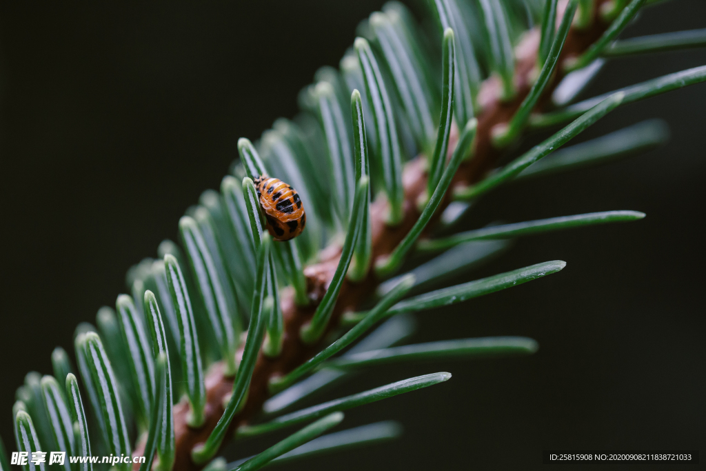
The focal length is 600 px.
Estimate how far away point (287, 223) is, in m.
0.053
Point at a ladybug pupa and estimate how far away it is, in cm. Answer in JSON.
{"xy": [280, 207], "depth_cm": 5.4}
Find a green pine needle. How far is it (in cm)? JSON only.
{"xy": [529, 228], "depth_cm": 5.4}
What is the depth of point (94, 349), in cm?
4.8
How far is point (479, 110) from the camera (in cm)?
6.3
